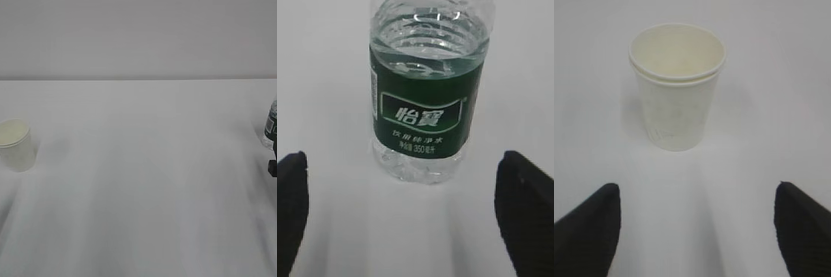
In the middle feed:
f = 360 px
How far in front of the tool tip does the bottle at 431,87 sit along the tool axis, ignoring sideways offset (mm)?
53 millimeters or so.

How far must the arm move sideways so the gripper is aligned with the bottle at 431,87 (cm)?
It comes to 1.6 centimeters to the right.

